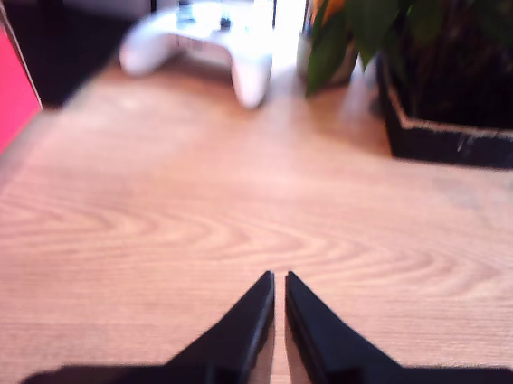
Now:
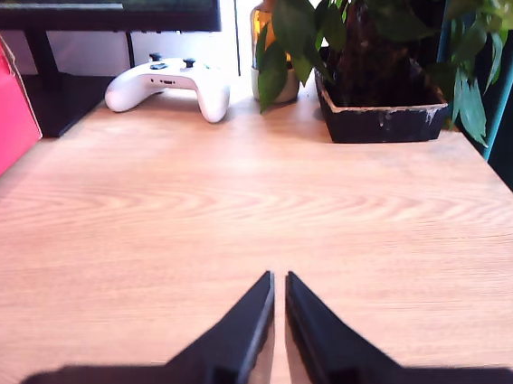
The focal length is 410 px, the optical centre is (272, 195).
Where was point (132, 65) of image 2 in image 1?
[153, 5]
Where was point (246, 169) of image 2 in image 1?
[286, 189]
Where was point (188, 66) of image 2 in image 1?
[223, 28]
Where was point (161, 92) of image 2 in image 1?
[187, 52]
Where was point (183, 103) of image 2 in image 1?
[212, 68]
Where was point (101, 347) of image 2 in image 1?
out of view
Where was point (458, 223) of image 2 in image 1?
out of view
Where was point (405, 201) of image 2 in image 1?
[480, 267]
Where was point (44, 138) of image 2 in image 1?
[45, 109]
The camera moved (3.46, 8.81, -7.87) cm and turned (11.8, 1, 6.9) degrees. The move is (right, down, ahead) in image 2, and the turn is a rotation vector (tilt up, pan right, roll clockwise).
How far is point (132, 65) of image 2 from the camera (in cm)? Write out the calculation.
Same point in image 1: (153, 5)
Lens distortion: small
With the camera's turn undone = (153, 5) rotated by (-11.8, -1, -6.9) degrees = (137, 114)
Disparity in y = 114 - 65 = 49 px
Pixels from centre = 114 - 195 = -81 px
Depth = (focal length × move down - pixels from centre × move ahead) / disparity = (410 × 8.81 - (-81) × (-7.87)) / 49 = (3612.1 - 637.47) / 49 = 2974.63 / 49 = 60.7 cm
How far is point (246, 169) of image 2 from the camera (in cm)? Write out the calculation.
Same point in image 1: (286, 189)
Lens distortion: small
With the camera's turn undone = (286, 189) rotated by (-11.8, -1, -6.9) degrees = (283, 273)
Disparity in y = 273 - 169 = 104 px
Pixels from centre = 273 - 195 = 78 px
Depth = (focal length × move down - pixels from centre × move ahead) / disparity = (410 × 8.81 - 78 × (-7.87)) / 104 = (3612.1 - (-613.86)) / 104 = 4225.96 / 104 = 40.6 cm
